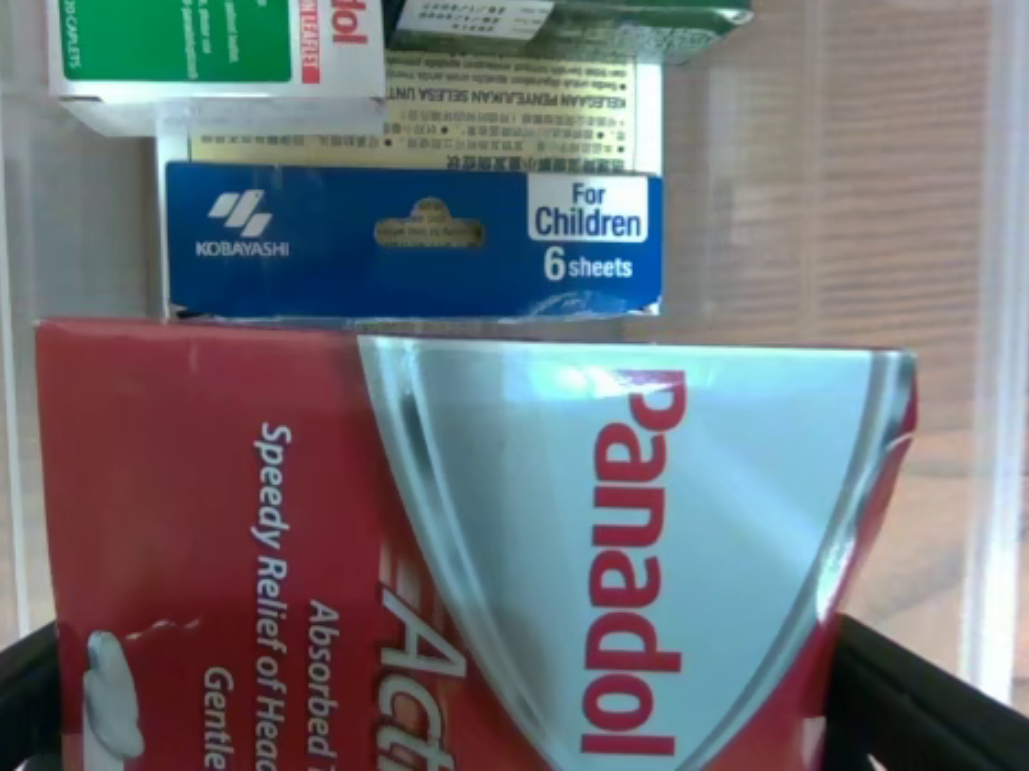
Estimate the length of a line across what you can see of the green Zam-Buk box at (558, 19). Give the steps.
Real size ≈ 6.6 cm
Edge pixels: (397, 19), (750, 19)
Apparent size = 750 − 397 = 353 px
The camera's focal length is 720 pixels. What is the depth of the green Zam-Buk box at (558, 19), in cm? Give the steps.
Distance = focal length × real size / apparent size = 720 × 6.6 / 353 = 13.5 cm
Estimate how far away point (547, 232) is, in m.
0.145
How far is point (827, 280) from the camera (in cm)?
18.9
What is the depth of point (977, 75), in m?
0.192
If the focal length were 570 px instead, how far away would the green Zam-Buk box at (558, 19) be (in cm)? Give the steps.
Distance = focal length × real size / apparent size = 570 × 6.6 / 353 = 10.7 cm
